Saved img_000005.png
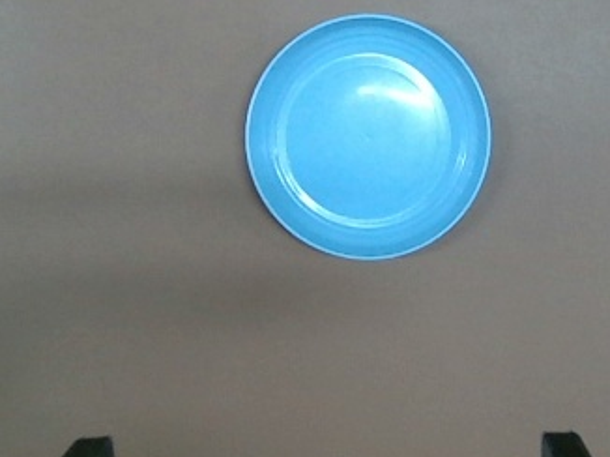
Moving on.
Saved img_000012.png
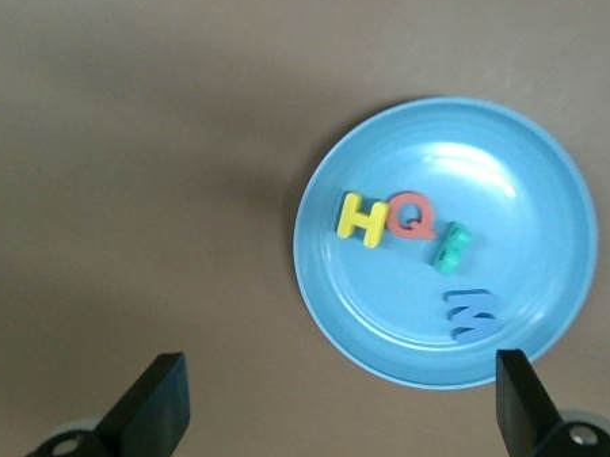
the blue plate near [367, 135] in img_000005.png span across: 20.0 cm
